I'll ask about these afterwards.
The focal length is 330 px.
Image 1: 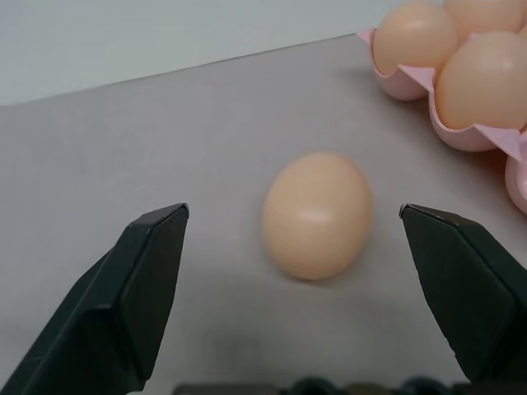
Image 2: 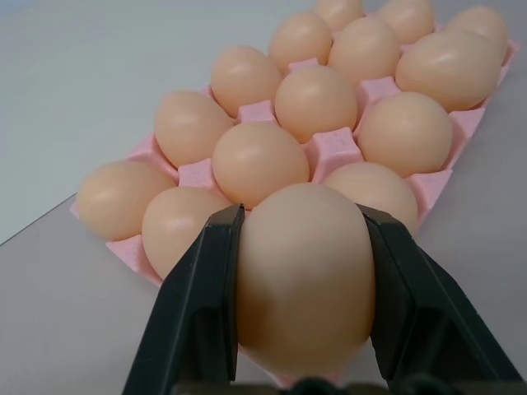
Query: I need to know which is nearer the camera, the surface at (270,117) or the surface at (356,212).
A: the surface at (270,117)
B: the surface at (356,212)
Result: B
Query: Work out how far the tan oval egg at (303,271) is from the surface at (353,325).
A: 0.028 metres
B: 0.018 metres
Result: B
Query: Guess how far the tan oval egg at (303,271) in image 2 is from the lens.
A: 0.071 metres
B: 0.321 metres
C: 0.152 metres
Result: A
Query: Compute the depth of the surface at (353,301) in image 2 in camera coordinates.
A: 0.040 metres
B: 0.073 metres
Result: B
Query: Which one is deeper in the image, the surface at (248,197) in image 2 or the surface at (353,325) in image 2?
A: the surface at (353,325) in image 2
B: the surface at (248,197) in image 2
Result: B
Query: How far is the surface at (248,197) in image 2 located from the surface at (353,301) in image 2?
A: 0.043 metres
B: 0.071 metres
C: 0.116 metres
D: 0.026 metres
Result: B
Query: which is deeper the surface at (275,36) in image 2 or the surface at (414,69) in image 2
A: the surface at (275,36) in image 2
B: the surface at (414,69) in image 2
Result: A
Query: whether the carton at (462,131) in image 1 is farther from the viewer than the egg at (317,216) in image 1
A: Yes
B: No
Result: A
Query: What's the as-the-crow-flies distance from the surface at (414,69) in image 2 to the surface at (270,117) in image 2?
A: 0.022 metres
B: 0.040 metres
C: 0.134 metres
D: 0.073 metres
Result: D
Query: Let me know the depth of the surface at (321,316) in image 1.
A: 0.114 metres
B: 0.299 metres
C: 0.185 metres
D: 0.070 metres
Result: A
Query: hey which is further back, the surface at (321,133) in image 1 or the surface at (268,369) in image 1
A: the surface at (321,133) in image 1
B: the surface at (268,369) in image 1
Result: A
